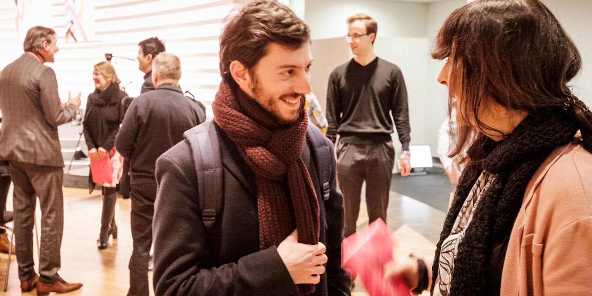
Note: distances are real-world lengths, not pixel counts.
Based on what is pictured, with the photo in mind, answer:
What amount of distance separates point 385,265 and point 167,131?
93.2 inches

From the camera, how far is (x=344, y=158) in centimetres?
433

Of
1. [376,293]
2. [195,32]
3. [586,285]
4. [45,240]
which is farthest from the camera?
[195,32]

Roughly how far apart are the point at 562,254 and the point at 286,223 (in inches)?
25.6

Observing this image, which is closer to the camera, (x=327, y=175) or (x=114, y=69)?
(x=327, y=175)

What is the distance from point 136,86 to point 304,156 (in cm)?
689

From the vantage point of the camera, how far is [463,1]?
34.6 feet

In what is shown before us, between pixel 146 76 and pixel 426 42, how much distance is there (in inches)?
248

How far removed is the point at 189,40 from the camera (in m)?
6.91

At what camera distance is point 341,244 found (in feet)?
5.53

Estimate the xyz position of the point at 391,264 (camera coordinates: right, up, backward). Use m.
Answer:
(0.28, -0.34, -1.63)

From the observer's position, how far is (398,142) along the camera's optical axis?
9.93m

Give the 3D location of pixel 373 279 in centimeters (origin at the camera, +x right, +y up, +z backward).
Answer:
(23, -38, -163)

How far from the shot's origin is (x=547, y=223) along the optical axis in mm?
1071

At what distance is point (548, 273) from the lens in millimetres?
1066

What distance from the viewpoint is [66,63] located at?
924cm

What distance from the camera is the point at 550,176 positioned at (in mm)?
1097

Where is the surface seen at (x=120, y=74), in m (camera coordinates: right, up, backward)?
(-2.59, 1.09, -8.14)

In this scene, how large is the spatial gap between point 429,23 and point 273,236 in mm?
10802

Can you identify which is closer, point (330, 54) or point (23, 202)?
point (23, 202)

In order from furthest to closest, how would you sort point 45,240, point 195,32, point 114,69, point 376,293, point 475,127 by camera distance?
point 195,32 → point 114,69 → point 45,240 → point 376,293 → point 475,127

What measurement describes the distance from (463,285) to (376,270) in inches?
17.1

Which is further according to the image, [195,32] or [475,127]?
[195,32]
